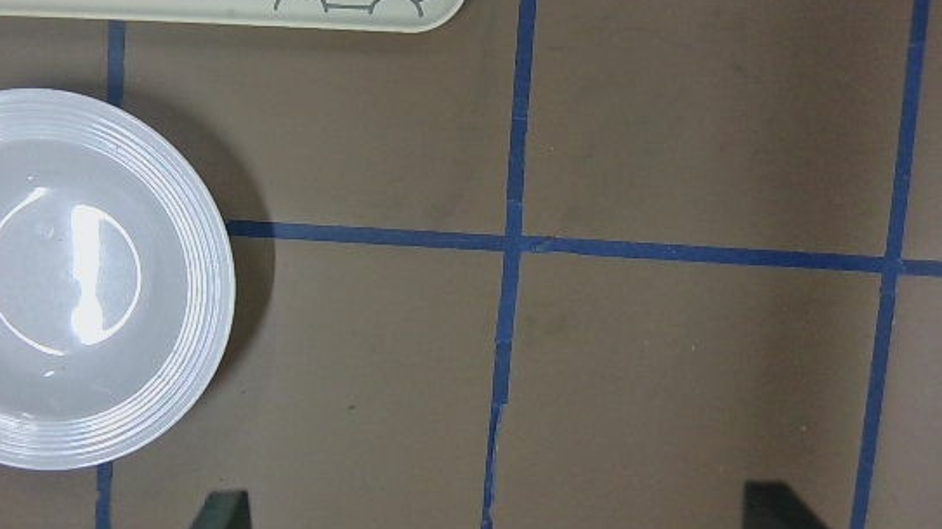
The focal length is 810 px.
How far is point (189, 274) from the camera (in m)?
0.471
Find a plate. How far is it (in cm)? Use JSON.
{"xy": [56, 278], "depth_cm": 48.9}
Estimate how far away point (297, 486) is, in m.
0.512
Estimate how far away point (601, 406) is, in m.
0.510
